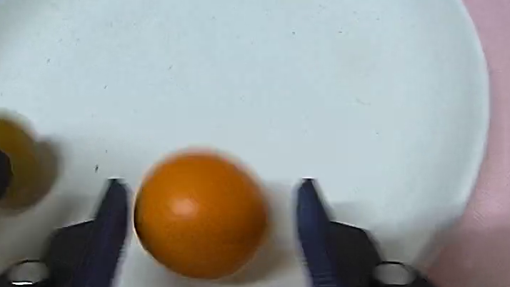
For a robot that picked up the white plate located at (280, 33), which way would it carry it to reach the small orange fruit located at (201, 210), left or right in the frame?
Answer:
Left.
Assuming the white plate located at (280, 33) stays put, should the small orange fruit located at (201, 210) be carried down or up in the picture to reach it?
Answer:
Up.
Destination is the white plate located at (280, 33). Moving the small orange fruit located at (201, 210) there: closer to the camera or farther from the camera?
Answer:
Farther.
From this view, does the small orange fruit located at (201, 210) appear narrower than 0.02 m?
Answer:
No.
